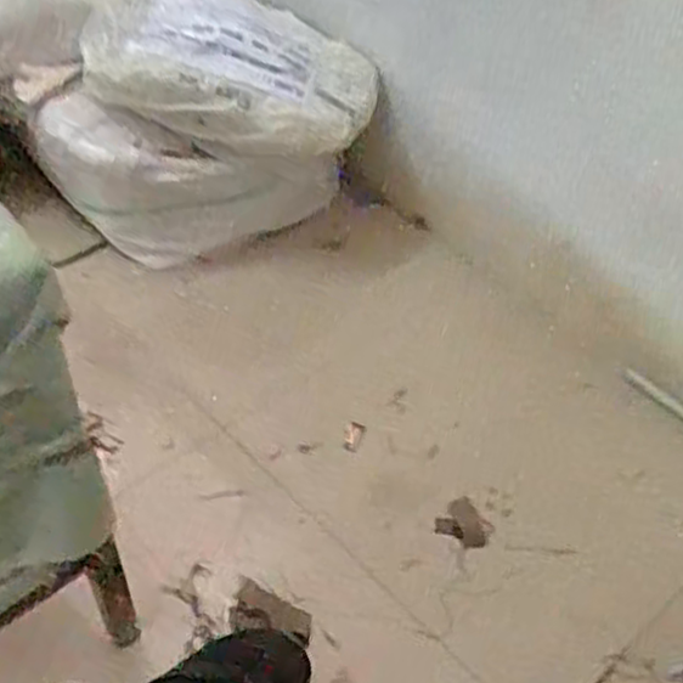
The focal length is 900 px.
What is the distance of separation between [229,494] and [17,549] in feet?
1.397

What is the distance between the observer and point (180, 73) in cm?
136.8

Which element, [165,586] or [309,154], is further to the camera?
[309,154]

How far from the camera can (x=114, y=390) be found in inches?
50.02

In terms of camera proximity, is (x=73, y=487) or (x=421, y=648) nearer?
(x=73, y=487)

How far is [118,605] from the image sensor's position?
0.989 m

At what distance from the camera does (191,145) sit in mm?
1384

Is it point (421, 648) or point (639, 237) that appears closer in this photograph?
point (421, 648)

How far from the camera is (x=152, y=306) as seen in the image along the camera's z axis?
1.426m

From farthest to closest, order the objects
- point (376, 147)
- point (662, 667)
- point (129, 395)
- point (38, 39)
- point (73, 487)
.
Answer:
point (376, 147) → point (38, 39) → point (129, 395) → point (662, 667) → point (73, 487)

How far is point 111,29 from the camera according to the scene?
1397mm

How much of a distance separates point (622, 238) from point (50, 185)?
924mm

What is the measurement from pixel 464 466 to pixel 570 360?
294 mm

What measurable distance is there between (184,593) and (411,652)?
295 mm

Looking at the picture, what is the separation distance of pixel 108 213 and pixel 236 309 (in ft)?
0.821

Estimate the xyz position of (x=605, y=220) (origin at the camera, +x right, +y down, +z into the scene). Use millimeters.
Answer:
(411, -188, 1380)

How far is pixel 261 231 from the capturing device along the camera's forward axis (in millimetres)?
1465

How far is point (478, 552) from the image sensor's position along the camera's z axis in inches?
47.10

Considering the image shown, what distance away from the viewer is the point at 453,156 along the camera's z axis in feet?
5.110

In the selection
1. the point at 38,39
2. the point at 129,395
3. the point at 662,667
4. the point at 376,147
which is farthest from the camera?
the point at 376,147

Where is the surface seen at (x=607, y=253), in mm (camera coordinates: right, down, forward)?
(426, -142, 1421)

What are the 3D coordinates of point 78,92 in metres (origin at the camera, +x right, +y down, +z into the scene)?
(-0.399, -0.378, 1.412)

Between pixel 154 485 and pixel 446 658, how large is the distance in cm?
44.5
